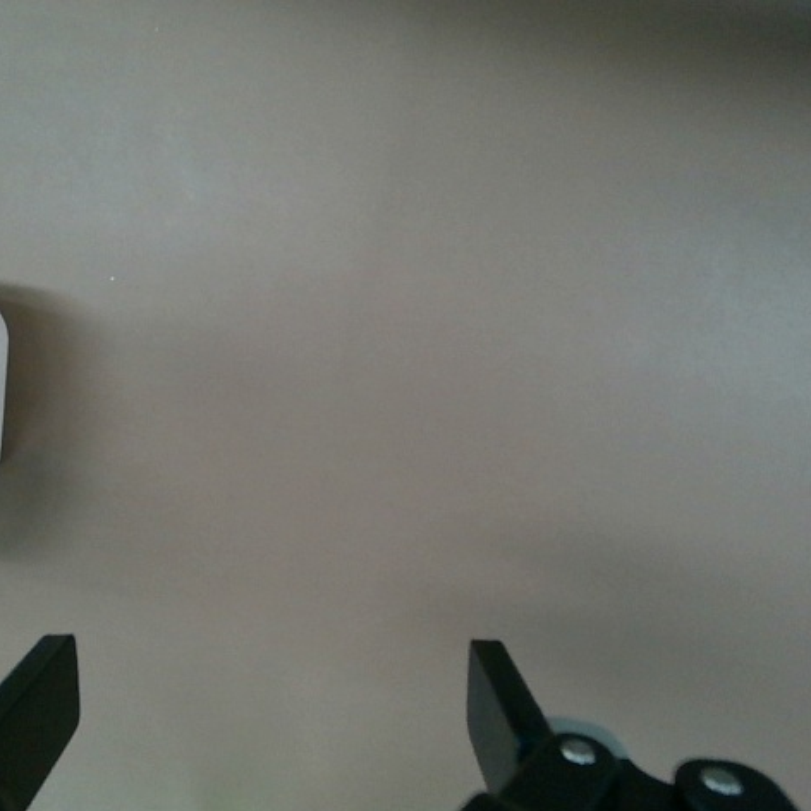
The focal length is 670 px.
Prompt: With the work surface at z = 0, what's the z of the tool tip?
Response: The tips are 18.0 inches up.

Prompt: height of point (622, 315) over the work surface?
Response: It's 0.0 inches up.

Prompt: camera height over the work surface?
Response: It's 24.0 inches up.

